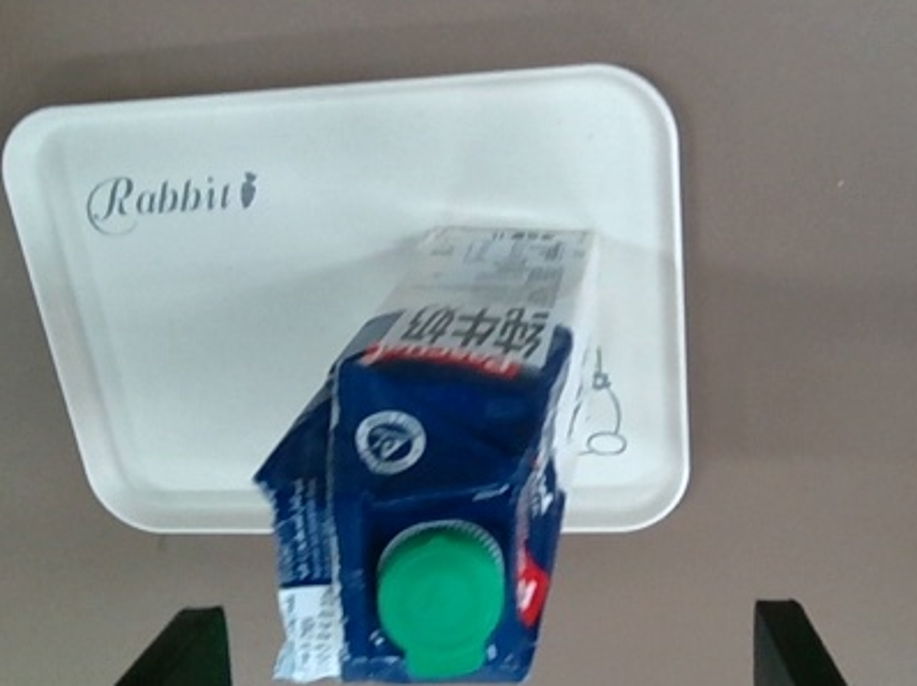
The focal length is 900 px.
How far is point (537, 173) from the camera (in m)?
0.382
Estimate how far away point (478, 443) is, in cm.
22.7
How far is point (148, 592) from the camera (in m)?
0.491
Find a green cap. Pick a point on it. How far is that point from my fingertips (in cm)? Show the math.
Where the fingertips would meet: at (493, 618), depth ≈ 16.4 cm
Green cap: at (441, 576), depth ≈ 21.4 cm
Ahead = object depth - fingertip depth = 21.4 - 16.4 = 5.0 cm
Right of the fingertips ≈ -1.6 cm
Down from the fingertips ≈ 0.8 cm
Total distance = √(ahead² + right² + down²) = √(5.0² + (-1.6)² + 0.8²) = 5.3 cm
